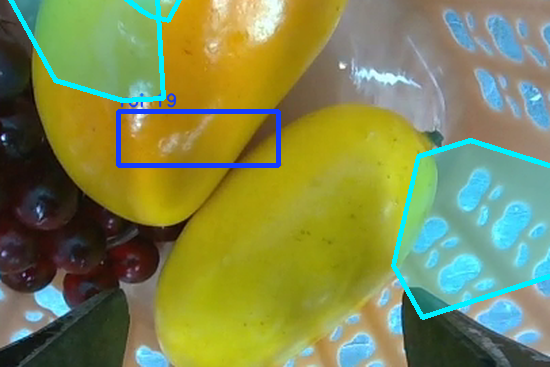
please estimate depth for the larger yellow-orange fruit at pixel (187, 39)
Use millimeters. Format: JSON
{"answer_mm": 120}
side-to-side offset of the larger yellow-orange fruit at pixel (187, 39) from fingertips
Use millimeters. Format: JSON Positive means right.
{"right_mm": -16}
